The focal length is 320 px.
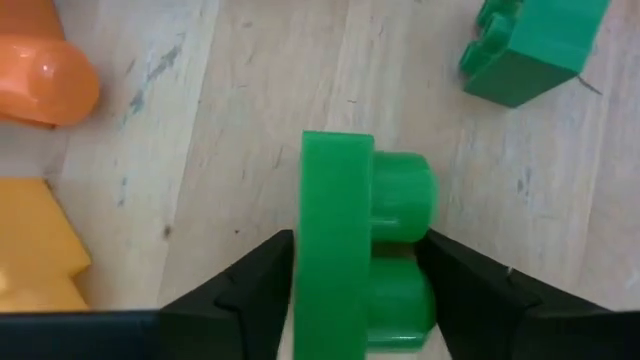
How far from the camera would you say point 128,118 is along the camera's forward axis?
122mm

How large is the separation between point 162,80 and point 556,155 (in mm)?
144

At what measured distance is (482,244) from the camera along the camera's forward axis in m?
0.112

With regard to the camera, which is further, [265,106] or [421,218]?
[265,106]

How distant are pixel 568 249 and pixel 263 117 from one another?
0.116 m

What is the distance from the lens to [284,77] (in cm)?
11.8

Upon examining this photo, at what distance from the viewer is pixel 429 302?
89 mm

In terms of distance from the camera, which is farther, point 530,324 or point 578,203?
point 578,203

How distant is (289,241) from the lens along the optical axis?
0.096 meters

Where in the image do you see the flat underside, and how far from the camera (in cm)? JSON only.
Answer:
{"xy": [312, 265], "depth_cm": 8.4}

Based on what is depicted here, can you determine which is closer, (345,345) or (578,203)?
(345,345)

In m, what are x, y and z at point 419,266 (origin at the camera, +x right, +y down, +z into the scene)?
(0.031, 0.026, 0.102)

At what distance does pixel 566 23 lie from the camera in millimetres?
84

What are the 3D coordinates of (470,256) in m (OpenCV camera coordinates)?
(0.037, 0.019, 0.081)

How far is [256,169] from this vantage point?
0.388 ft

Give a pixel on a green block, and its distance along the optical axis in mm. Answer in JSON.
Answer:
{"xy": [365, 249], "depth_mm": 84}

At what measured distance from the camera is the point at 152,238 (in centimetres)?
12.1

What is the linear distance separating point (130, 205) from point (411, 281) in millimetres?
104

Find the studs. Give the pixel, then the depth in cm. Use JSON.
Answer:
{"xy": [415, 270], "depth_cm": 9.5}
